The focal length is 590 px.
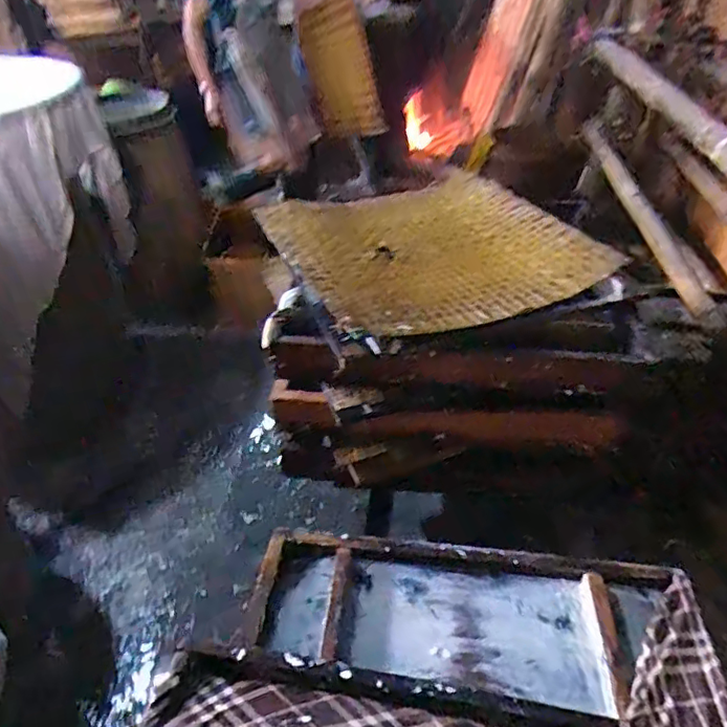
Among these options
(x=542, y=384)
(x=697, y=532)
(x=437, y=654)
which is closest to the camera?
(x=437, y=654)

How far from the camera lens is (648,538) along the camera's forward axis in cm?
132.2

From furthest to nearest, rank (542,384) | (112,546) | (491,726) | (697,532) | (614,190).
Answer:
(614,190) > (112,546) > (697,532) > (542,384) > (491,726)

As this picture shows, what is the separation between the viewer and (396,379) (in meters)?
0.879

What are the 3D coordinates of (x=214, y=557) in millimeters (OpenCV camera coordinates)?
(-370, 481, 1455)

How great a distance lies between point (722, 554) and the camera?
4.129 ft

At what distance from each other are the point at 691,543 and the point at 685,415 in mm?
282

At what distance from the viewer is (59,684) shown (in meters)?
1.263

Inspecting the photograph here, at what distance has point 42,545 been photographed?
141.7 cm

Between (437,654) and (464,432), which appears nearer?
(437,654)

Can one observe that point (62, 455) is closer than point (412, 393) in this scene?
No

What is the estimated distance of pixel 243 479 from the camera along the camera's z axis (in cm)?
159.2

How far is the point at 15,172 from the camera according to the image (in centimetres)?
103.2

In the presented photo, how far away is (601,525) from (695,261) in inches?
55.56

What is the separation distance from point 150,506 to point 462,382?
99.9 centimetres

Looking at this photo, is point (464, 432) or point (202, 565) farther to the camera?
point (202, 565)

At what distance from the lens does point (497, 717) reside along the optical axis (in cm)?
57.2

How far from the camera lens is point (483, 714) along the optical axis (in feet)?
1.879

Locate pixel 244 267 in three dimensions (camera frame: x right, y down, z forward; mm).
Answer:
(-265, -214, 1309)

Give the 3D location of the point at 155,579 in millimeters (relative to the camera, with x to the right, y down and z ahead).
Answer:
(-500, 520, 1412)

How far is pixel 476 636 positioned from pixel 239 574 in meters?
0.818

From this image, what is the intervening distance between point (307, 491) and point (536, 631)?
90.7 centimetres

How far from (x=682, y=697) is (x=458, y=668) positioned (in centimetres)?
23.7
